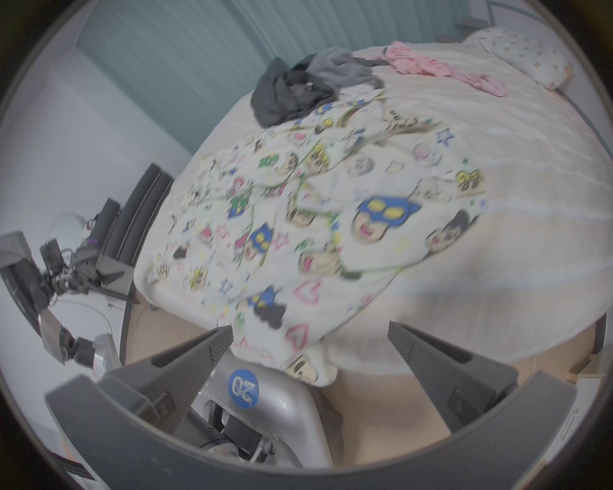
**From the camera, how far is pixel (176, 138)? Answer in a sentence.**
As far as I can tell, pixel (176, 138) is 159.6 centimeters from the camera.

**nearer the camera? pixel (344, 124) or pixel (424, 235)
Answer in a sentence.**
Looking at pixel (344, 124) and pixel (424, 235), what sits nearer the lens is pixel (424, 235).

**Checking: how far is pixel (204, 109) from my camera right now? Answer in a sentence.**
The camera is separated from pixel (204, 109) by 130.7 centimeters.

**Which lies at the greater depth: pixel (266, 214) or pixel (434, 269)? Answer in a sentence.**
As for pixel (266, 214) and pixel (434, 269), the farther away is pixel (266, 214).

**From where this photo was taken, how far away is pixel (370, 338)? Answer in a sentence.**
From the lens, pixel (370, 338) is about 12.0 centimeters away.

